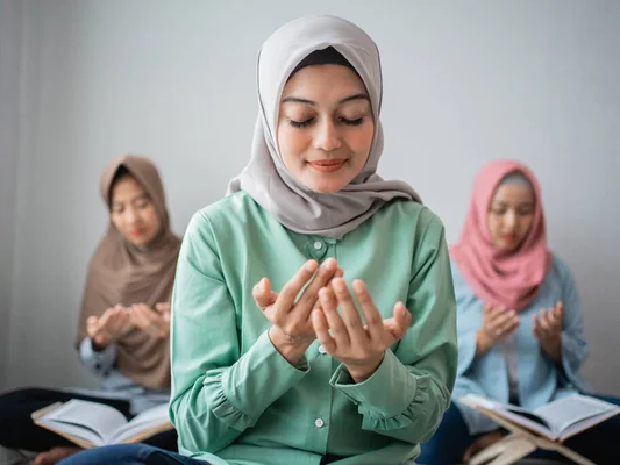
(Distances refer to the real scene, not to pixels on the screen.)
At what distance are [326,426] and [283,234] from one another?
264mm

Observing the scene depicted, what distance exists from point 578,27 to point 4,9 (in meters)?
2.13

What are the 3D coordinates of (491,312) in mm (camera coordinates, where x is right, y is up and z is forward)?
(559, -245, 2223)

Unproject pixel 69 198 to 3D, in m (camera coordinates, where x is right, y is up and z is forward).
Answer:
(-0.92, 0.13, 2.75)

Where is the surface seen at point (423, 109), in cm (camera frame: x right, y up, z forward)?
(44, 47, 278)

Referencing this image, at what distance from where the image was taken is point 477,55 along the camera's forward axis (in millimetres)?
2778

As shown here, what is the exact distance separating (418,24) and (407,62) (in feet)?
0.49

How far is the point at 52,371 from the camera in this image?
9.05ft

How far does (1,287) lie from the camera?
2.64 metres

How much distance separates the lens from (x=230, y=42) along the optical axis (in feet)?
9.03

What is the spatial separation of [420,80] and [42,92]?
1.44 metres

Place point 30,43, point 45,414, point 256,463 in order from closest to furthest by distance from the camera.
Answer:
point 256,463
point 45,414
point 30,43

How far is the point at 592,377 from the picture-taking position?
9.31ft

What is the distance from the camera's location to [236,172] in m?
2.75

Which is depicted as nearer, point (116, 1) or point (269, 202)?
point (269, 202)

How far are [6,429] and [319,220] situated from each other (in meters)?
1.57

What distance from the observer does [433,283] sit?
972 mm

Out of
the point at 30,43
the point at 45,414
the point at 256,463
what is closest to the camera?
the point at 256,463

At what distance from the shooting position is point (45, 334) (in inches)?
108

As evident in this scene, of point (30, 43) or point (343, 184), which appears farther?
point (30, 43)

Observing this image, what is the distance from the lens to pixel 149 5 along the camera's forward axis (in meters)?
2.74

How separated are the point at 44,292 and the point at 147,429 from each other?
1101mm

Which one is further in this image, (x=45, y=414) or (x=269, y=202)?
(x=45, y=414)
